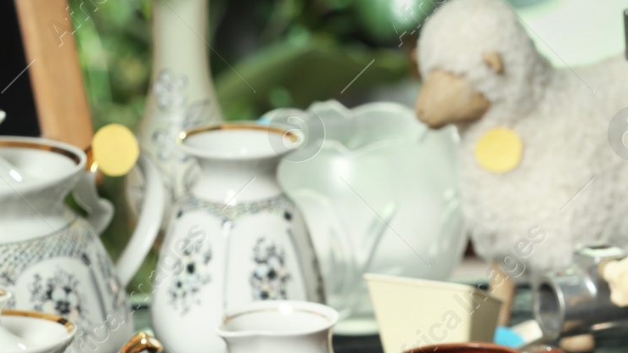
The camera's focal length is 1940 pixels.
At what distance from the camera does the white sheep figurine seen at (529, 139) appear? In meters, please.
Roughly 1.275 m from the viewpoint.

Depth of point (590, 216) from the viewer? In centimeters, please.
Maybe 126.6 cm.

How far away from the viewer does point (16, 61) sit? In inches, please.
I'd say 54.2 in.

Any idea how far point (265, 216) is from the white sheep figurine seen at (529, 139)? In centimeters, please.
Approximately 20.5 cm.

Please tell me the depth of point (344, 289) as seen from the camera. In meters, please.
Somewhere near 1.321 m.

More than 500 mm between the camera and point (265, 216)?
Yes

